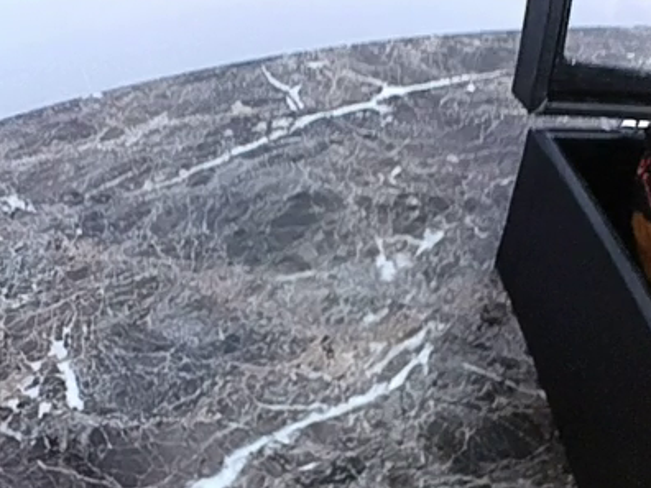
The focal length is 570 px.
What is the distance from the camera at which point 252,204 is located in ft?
0.952

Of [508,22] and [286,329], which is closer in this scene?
[286,329]

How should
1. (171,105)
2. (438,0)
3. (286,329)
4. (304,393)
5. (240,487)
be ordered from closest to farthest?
(240,487) → (304,393) → (286,329) → (171,105) → (438,0)

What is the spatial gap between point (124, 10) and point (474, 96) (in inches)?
10.32

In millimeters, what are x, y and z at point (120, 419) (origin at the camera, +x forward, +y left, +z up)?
(200, 79, -67)

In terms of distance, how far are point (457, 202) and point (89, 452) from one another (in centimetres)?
21.3

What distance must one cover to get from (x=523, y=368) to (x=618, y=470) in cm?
7.0

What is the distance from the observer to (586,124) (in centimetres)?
23.0

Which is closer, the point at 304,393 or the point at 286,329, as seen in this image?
the point at 304,393

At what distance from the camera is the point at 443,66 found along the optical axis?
409mm

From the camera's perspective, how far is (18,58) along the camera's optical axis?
369 mm

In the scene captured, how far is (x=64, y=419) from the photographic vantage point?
19.8cm

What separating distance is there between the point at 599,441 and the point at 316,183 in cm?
19.5

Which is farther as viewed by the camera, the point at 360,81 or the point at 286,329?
the point at 360,81

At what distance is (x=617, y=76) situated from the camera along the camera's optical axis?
209mm

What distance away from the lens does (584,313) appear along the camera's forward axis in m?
0.173

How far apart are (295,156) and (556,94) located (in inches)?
6.19

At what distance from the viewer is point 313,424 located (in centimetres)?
19.9

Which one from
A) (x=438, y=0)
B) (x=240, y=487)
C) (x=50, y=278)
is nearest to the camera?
(x=240, y=487)

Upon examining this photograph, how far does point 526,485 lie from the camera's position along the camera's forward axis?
178 mm

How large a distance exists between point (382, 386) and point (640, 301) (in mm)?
104

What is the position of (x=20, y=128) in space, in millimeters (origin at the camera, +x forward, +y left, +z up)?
(358, 217, 83)

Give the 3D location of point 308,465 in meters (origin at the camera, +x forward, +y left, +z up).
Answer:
(0.187, 0.006, -0.077)
